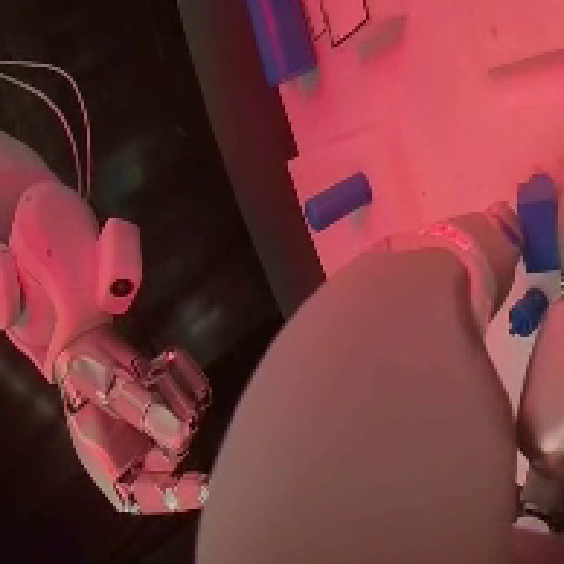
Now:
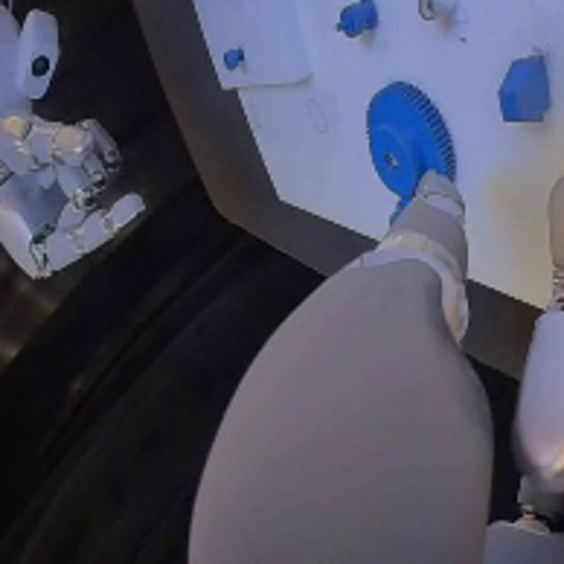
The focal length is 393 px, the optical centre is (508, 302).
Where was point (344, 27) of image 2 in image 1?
[518, 332]
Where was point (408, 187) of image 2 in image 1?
out of view
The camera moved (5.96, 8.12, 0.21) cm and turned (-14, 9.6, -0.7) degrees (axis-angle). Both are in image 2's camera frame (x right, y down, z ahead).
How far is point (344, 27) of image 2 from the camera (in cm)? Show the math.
Same point in image 1: (518, 332)
Lens distortion: too large to triangulate
Depth ≈ 17.4 cm
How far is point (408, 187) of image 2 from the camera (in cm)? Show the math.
Same point in image 1: out of view, so can't triangulate
Depth ≈ 20.8 cm
